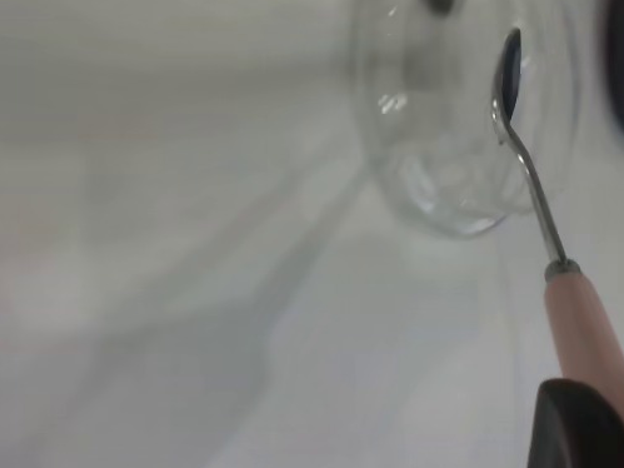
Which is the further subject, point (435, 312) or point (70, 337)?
point (435, 312)

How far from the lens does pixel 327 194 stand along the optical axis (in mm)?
191

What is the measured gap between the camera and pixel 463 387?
0.242m

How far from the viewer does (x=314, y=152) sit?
0.187m

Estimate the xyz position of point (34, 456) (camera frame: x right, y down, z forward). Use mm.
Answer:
(-49, 39, 136)

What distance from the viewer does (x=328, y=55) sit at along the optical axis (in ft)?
0.620

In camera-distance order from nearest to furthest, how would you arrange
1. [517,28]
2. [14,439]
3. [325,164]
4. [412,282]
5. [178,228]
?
1. [14,439]
2. [178,228]
3. [325,164]
4. [412,282]
5. [517,28]

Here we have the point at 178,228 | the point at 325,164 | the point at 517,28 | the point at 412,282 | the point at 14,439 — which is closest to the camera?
the point at 14,439

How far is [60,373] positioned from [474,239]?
144mm

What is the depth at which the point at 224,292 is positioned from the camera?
168mm

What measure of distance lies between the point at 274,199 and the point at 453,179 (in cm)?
7.5

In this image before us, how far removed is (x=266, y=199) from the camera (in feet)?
0.577

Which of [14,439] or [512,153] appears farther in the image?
[512,153]

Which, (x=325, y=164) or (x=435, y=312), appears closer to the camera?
(x=325, y=164)

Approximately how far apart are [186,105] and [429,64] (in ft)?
0.286

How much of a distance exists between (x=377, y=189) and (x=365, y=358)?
46 mm

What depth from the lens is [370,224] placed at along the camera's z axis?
0.204 meters

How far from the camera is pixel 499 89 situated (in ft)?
0.812

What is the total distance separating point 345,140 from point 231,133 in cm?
3.8

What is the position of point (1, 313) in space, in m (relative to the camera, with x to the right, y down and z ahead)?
(-0.053, 0.014, 0.132)

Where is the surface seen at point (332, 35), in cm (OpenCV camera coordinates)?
(0.5, -4.8, 19.0)

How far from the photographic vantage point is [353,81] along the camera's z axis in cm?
19.6

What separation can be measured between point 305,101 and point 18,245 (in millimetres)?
78
